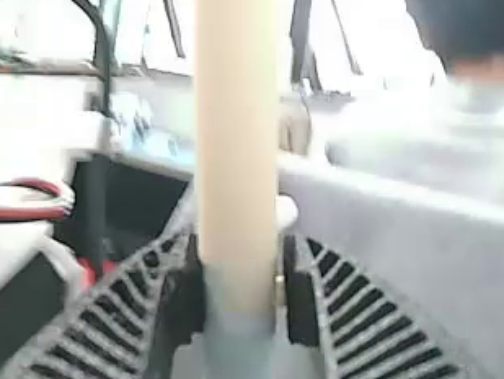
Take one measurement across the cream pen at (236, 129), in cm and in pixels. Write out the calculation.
Actual span ≈ 1.3 cm
Opposite edges: (196, 129), (278, 129)
Apparent span = 278 - 196 = 82 px
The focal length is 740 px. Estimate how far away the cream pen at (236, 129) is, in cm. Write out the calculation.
Depth = focal length · actual span / apparent span = 740 · 1.3 / 82 = 11.7 cm
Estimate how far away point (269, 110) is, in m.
0.120
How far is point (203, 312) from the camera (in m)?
0.129
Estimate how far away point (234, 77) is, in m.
0.114
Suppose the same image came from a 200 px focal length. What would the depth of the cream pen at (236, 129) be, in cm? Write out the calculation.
Depth = focal length · actual span / apparent span = 200 · 1.3 / 82 = 3.2 cm
